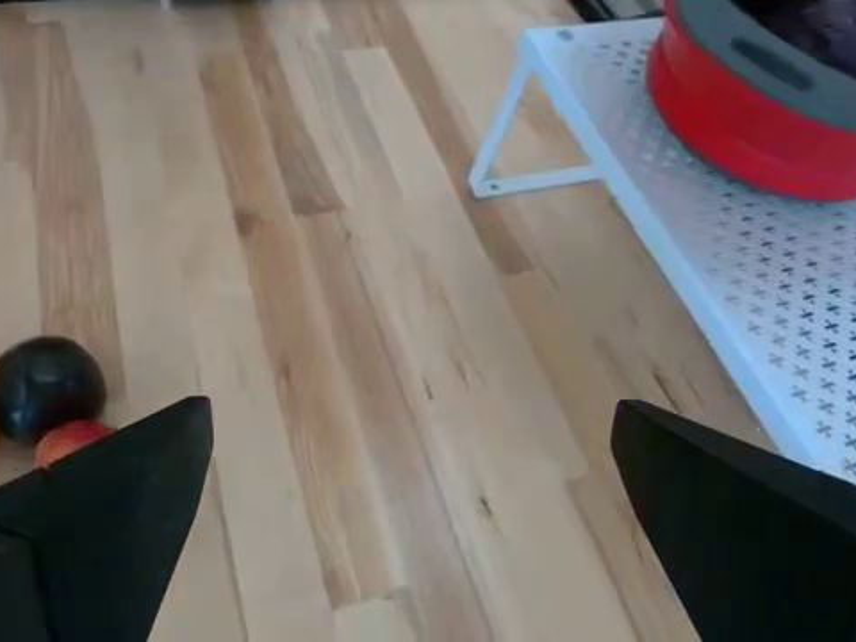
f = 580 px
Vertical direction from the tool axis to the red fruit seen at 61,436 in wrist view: Down.
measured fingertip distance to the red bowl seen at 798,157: 26 centimeters.
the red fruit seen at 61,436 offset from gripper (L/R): 16 centimeters to the left.
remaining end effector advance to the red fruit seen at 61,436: 15 centimeters.
